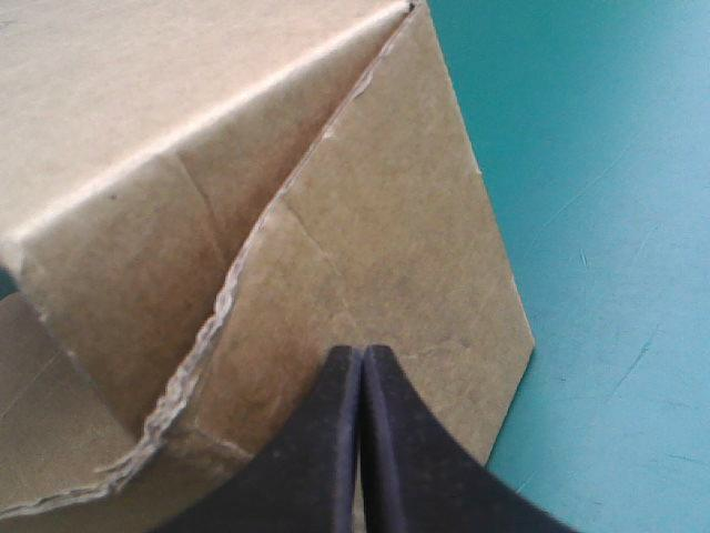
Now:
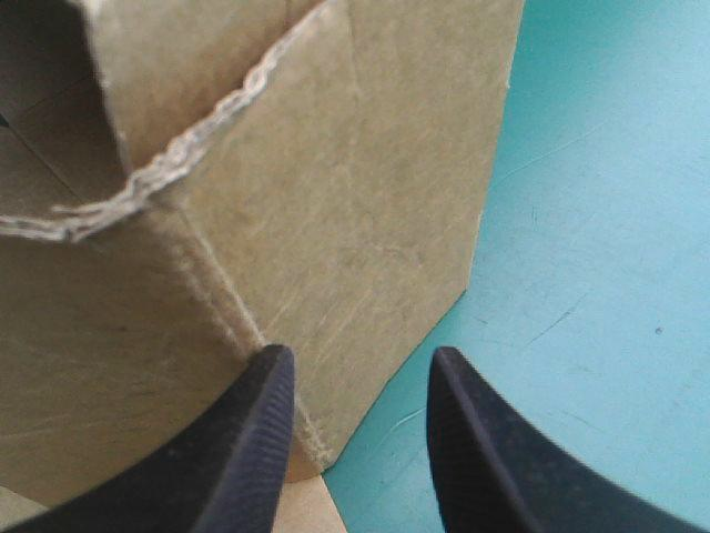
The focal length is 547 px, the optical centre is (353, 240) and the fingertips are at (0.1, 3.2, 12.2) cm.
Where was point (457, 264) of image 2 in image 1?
[510, 331]
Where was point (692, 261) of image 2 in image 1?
out of view
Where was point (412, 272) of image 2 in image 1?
[461, 359]
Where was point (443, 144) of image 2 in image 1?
[436, 246]
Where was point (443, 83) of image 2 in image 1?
[409, 205]
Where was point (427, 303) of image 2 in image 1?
[494, 378]
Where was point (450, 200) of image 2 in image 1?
[471, 283]
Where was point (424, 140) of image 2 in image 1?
[414, 253]
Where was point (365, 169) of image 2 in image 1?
[364, 304]
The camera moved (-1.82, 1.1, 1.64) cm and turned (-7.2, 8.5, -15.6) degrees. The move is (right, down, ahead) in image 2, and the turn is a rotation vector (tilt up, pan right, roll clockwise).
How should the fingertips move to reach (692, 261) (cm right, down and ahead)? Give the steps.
Same point in image 1: out of view, so can't triangulate
Depth: about 25.5 cm
Right of the camera: about 15.6 cm
Down from the camera: about 1.0 cm
Offset = (right, down, depth) - fingertips = (15.6, 1.0, 25.5) - (0.1, 3.2, 12.2) = (15.5, -2.2, 13.3) cm
Is that point where the fingertips would close? no
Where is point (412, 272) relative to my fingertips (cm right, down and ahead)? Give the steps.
Same point in image 1: (461, 359)
Lens distortion: small
With the camera's turn undone = (461, 359) rotated by (7.2, -8.5, 15.6) degrees = (353, 301)
Disparity in x = 353 - 412 = -59 px
Pixels from centre = 353 - 353 = 0 px
Depth = (focal length * move right - pixels from centre * move ahead) / disparity = (547 * (-1.82) - 0 * 1.64) / (-59) = (-995.54 - 0) / (-59) = -995.54 / (-59) = 16.9 cm
Right of the camera = (x - centre x) * depth / focal length = (412 - 353) * 16.9 / 547 = 1.8 cm
Down from the camera = (y - centre y) * depth / focal length = (272 - 240) * 16.9 / 547 = 1.0 cm
Offset = (right, down, depth) - fingertips = (1.8, 1.0, 16.9) - (0.1, 3.2, 12.2) = (1.7, -2.2, 4.7) cm
Is that point where the fingertips would close? no
